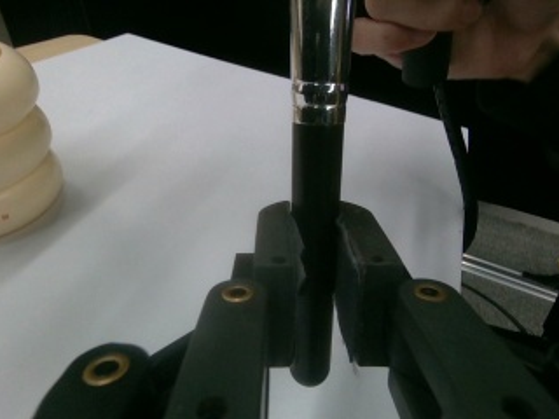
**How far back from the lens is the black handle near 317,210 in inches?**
approx. 3.3 inches

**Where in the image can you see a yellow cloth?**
I can't see the yellow cloth here.

